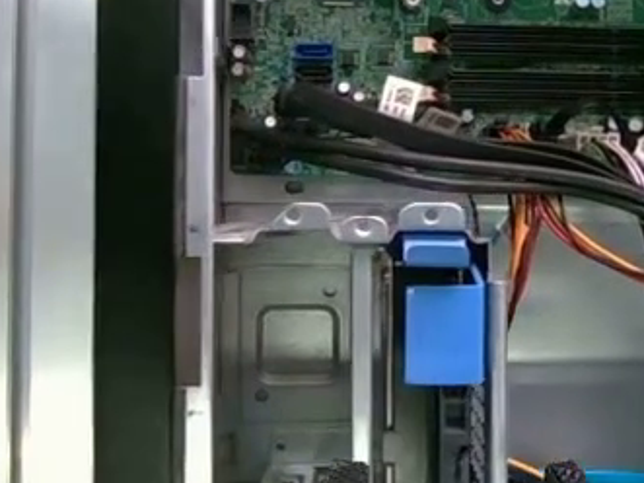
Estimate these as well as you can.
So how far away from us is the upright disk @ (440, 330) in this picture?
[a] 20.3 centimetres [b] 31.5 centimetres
a
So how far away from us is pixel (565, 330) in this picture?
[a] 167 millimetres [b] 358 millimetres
b
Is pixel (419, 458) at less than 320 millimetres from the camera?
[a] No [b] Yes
b
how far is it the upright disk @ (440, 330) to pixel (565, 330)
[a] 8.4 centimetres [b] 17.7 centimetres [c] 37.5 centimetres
b
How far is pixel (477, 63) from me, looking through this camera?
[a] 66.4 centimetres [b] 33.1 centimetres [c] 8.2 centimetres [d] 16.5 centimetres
b
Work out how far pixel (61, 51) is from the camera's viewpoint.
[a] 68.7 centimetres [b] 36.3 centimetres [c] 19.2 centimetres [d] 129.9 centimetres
b
